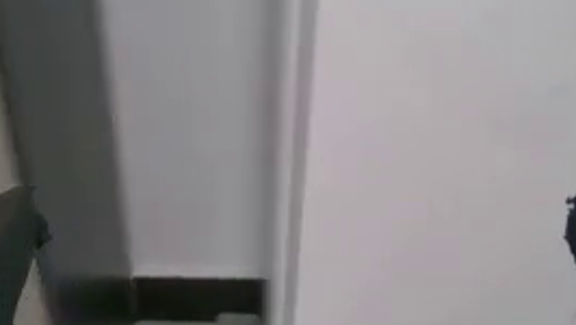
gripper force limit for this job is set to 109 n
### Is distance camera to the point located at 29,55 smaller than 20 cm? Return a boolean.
false

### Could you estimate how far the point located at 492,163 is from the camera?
approx. 42 cm

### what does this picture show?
it's a blurry close-up of plain pale panels or walls with a vertical edge between them, a grey strip on the left and a dark band near the bottom.

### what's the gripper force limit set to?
it's set to 109 n.

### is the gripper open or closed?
it looks open, with dark parts far apart at the left and right edges.

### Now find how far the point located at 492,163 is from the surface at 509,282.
approx. 10 cm

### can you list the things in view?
pale flat surfaces, a grey vertical strip, a dark band, dark gripper parts at the sides

